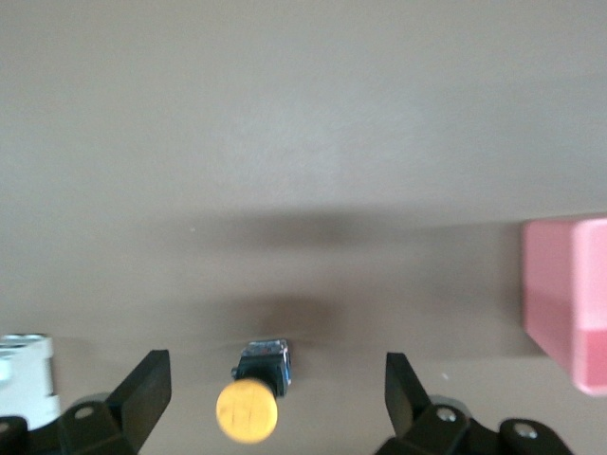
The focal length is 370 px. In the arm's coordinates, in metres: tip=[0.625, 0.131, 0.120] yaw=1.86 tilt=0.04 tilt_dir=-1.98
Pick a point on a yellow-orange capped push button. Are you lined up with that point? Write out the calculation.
Yellow-orange capped push button: pixel (249, 406)
Where the gripper would land: (296, 290)
Gap right in the image: about -0.025 m
Gap up in the image: about -0.053 m
Image right, in the arm's axes = (cos(yaw), sin(yaw)) = (cos(1.86), sin(1.86)) = (-0.285, 0.958)
Image up, in the arm's axes = (-sin(yaw), cos(yaw)) = (-0.958, -0.285)
Move = gap right * image right + gap up * image up = -0.025 * (-0.285, 0.958) + (-0.053) * (-0.958, -0.285) = (0.058, -0.009) m
New position = tip + move = (0.625, 0.131) + (0.058, -0.009) = (0.683, 0.122) m
Length of the move = sqrt(0.058^2 + (-0.009)^2) = 0.059 m
Lined up (within 0.02 m)? 0.059 >= 0.02, so no
